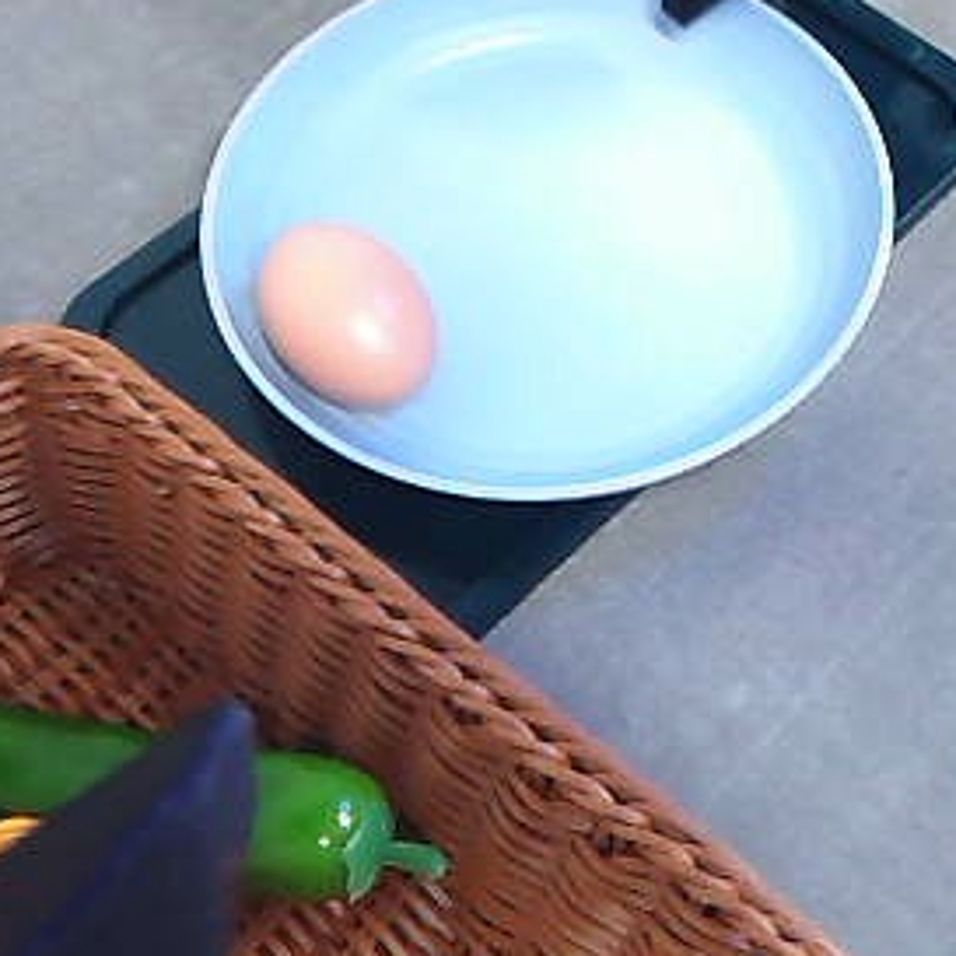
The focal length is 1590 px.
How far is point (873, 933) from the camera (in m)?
0.382
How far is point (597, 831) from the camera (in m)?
0.338
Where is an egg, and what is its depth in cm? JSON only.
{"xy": [344, 316], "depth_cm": 42.4}
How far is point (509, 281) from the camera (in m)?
0.483
